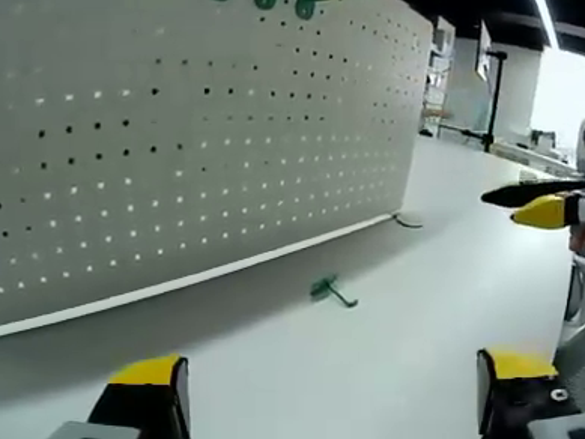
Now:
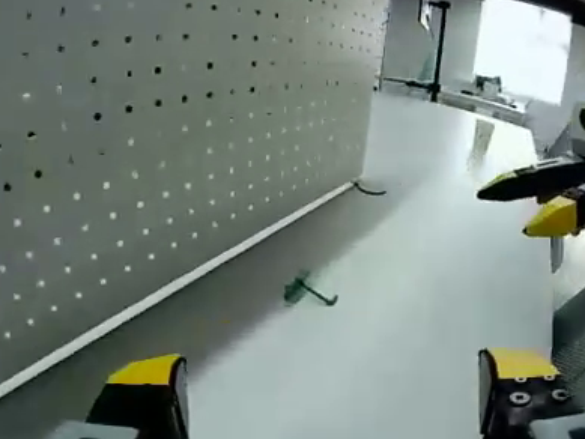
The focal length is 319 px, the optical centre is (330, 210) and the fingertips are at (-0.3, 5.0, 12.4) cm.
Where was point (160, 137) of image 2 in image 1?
[215, 146]
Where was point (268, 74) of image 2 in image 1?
[321, 106]
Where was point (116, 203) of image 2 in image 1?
[161, 194]
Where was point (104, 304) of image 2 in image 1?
[134, 277]
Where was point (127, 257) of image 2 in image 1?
[161, 242]
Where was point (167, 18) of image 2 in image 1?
[238, 51]
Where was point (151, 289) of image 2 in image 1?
[178, 274]
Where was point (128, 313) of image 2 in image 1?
[154, 290]
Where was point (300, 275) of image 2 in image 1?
[328, 277]
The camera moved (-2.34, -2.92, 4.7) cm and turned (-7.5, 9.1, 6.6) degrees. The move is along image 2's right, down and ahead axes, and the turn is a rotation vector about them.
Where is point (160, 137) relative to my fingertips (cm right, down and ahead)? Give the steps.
Match in image 1: (215, 146)
Lens distortion: too large to triangulate
Depth by eye: about 22.2 cm
Right of the camera: about -13.5 cm
Down from the camera: about -5.7 cm
Offset = (right, down, depth) - fingertips = (-13.5, -5.7, 22.2) - (-0.3, 5.0, 12.4) = (-13.2, -10.7, 9.8) cm
Between the fingers? no
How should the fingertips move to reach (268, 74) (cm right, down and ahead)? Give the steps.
Match in image 1: (321, 106)
Lens distortion: too large to triangulate
Depth by eye: about 29.7 cm
Right of the camera: about -6.2 cm
Down from the camera: about -13.7 cm
Offset = (right, down, depth) - fingertips = (-6.2, -13.7, 29.7) - (-0.3, 5.0, 12.4) = (-5.9, -18.7, 17.3) cm
Between the fingers? no
